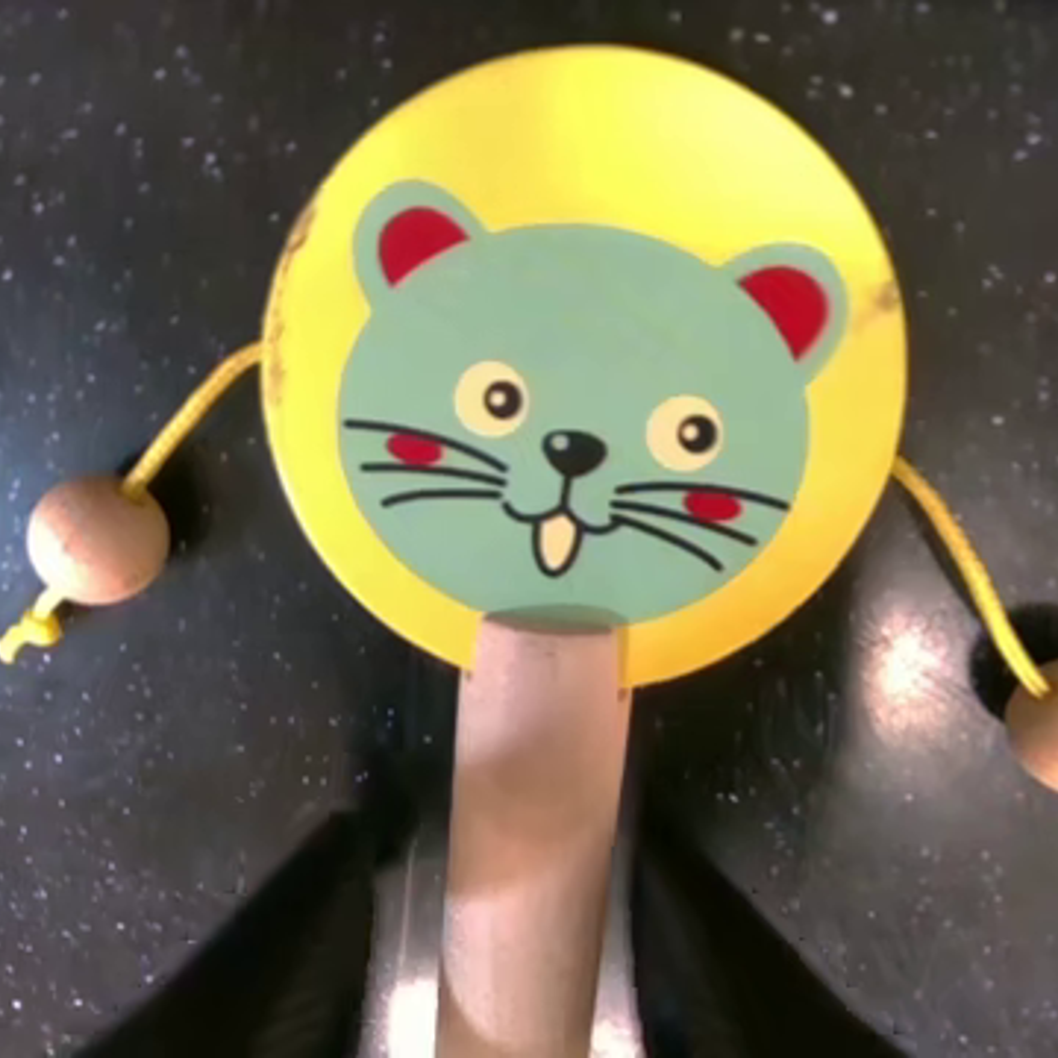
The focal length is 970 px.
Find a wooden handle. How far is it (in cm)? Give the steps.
Position in the image: (539, 689)
Edges: (452, 838), (613, 848)
Size in the image = sqrt((613 - 452)^2 + (848 - 838)^2) = 161 px
Physical size: about 1.3 cm
Depth = focal length * physical size / size in the image = 970 * 1.3 / 161 = 7.8 cm
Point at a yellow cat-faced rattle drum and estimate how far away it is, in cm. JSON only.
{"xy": [580, 357], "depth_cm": 7.0}
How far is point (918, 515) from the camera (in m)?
0.085
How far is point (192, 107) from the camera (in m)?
0.080
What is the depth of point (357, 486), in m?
0.074
